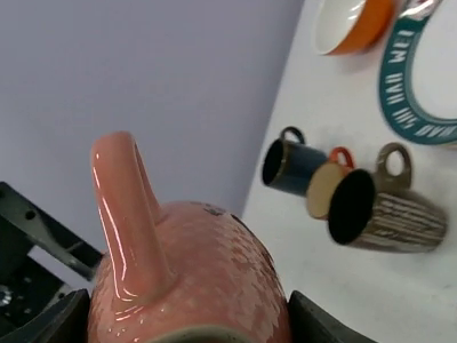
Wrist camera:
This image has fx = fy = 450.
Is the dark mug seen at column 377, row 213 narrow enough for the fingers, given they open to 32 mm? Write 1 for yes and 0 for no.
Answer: 0
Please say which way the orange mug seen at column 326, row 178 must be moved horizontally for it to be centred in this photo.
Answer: Left.
